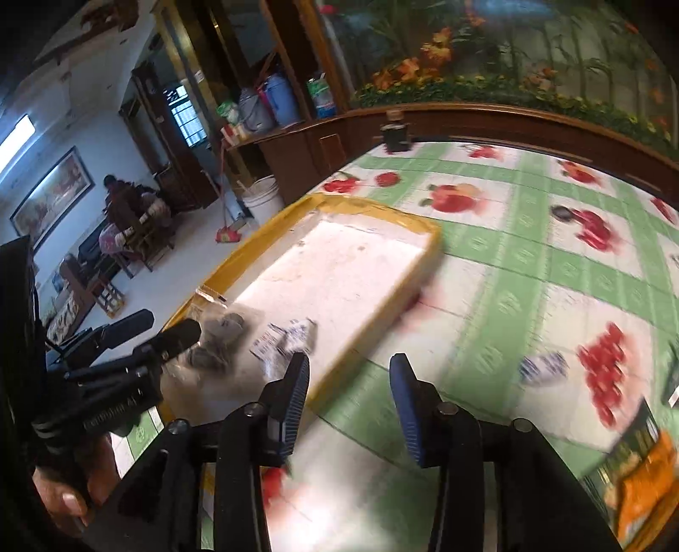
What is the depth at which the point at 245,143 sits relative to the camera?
4.892 feet

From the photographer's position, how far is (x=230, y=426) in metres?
0.068

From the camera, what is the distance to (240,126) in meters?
1.436

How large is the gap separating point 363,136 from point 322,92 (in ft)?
1.165

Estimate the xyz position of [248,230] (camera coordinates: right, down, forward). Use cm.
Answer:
(-86.4, -54.4, 215.9)

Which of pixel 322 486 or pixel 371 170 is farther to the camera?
pixel 371 170

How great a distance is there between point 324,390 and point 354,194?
32.1cm

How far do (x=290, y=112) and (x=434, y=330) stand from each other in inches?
63.25

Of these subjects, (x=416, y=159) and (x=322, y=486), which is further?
(x=416, y=159)

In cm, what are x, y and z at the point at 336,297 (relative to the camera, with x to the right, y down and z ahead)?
(-1.0, 0.5, 25.5)

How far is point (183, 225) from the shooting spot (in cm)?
302.4

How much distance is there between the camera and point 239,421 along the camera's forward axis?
7.1 centimetres

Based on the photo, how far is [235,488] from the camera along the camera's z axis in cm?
4.6

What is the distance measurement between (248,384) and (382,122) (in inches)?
51.40

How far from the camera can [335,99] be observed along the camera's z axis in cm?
112.0

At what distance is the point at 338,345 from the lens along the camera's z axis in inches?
8.57

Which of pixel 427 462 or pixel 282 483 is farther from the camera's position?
pixel 282 483

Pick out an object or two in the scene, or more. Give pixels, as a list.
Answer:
- orange snack bag (645, 480)
